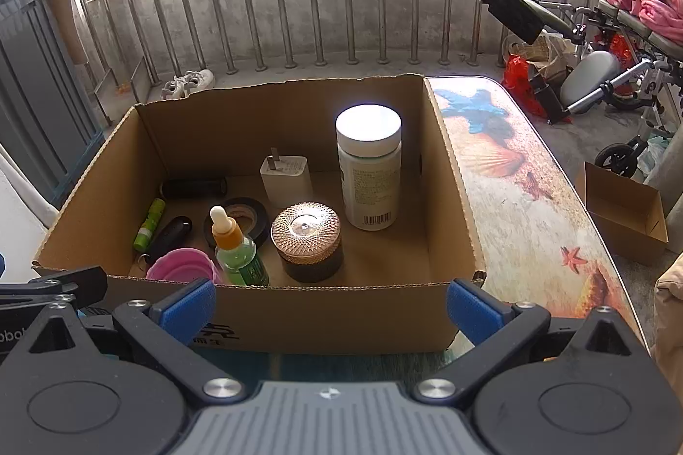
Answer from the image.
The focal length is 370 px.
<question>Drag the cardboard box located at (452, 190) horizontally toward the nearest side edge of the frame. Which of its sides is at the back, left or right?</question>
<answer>left</answer>
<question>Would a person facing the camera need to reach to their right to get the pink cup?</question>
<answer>yes</answer>
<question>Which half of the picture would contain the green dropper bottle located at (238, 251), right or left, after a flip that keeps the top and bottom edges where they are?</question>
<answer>right</answer>
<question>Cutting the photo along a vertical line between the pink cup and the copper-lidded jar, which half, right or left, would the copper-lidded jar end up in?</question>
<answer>right</answer>
